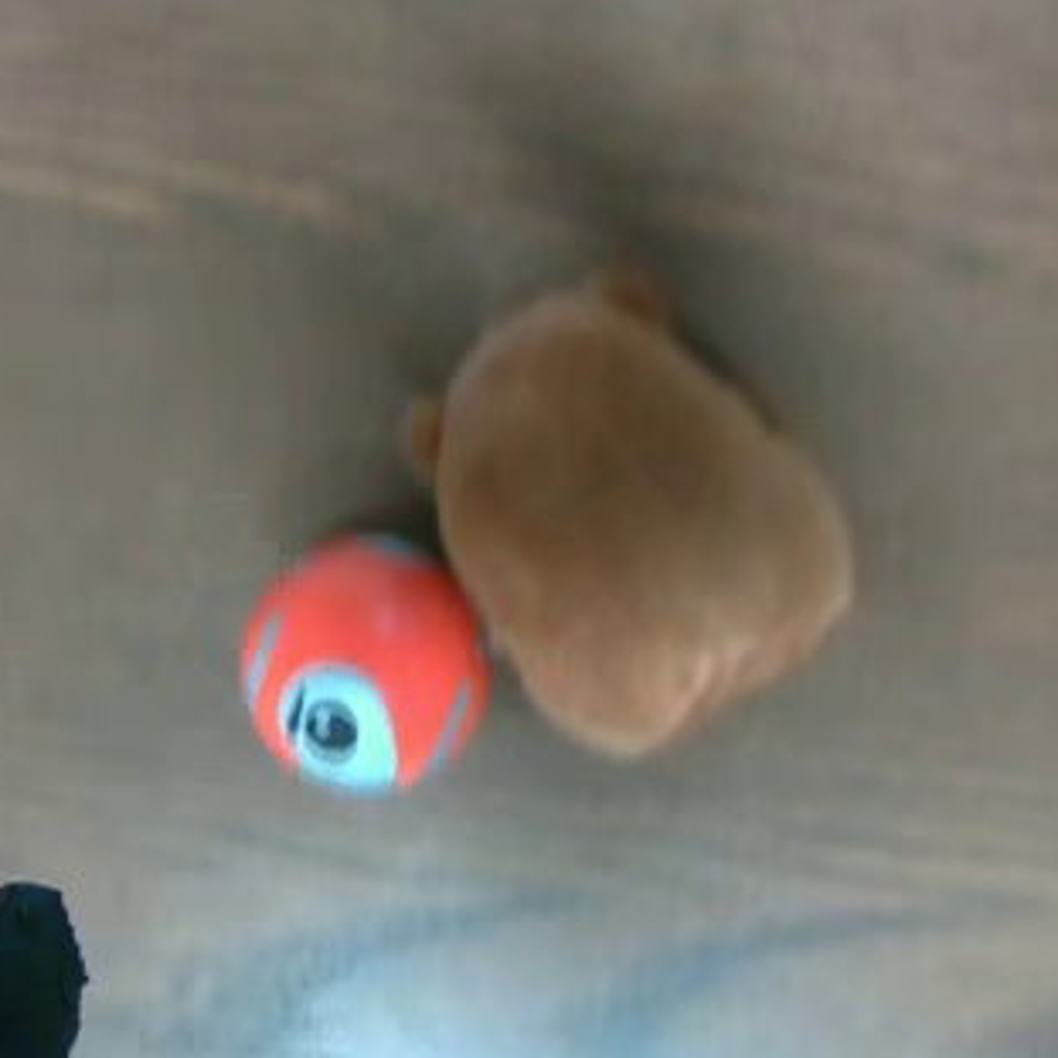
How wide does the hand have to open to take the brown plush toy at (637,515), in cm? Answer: That'd be about 7.4 cm.
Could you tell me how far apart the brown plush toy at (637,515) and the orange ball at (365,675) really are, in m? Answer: Estimated: 0.070 m.
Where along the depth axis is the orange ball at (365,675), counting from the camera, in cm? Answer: It's 24.0 cm away.
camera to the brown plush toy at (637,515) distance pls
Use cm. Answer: Roughly 22.1 cm from the viewpoint.
